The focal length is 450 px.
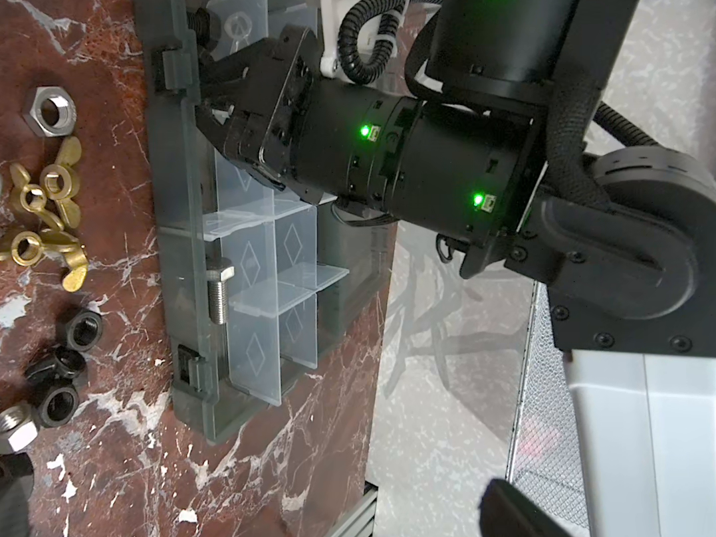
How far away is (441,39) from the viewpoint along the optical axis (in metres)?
0.201

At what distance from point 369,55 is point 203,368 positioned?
0.704 ft

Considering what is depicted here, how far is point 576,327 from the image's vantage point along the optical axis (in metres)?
0.213

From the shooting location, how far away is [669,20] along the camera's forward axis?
627 mm

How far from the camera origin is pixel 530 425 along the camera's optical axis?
1.980ft

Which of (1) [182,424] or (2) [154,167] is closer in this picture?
(2) [154,167]

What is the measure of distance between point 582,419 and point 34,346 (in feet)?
0.935

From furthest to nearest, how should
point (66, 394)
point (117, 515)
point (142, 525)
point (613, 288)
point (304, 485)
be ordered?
point (304, 485)
point (142, 525)
point (117, 515)
point (66, 394)
point (613, 288)

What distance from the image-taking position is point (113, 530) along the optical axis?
29.9 cm

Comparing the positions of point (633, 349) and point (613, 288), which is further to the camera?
point (633, 349)

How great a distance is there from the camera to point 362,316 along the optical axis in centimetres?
64.2

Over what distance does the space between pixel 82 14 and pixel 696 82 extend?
2.218 feet

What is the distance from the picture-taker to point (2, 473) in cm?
21.5

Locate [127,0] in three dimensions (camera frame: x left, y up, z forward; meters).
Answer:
(0.142, 0.156, 0.247)

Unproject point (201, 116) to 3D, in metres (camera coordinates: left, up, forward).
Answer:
(0.095, 0.086, 0.254)

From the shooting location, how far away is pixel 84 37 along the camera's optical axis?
22.6cm

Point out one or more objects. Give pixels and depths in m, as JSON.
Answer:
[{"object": "box", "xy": [175, 254], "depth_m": 0.289}]

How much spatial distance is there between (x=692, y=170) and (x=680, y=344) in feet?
0.216
